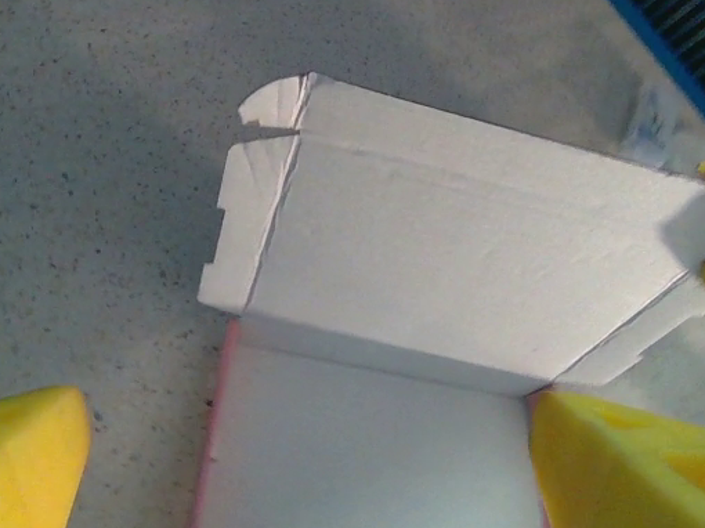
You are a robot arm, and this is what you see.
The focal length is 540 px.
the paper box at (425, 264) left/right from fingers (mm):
53 right
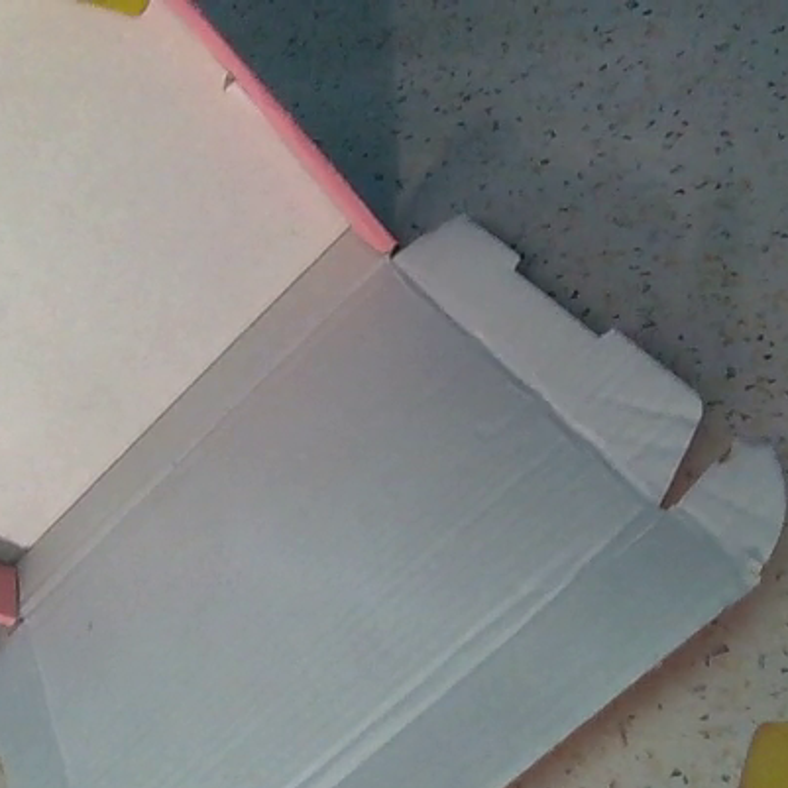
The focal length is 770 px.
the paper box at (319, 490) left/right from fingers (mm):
11 left
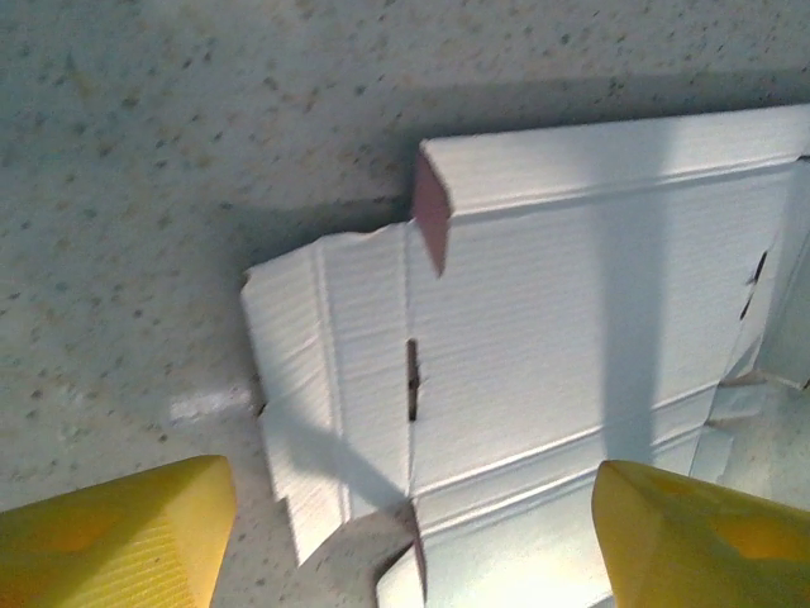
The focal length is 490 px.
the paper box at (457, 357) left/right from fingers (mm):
18 right
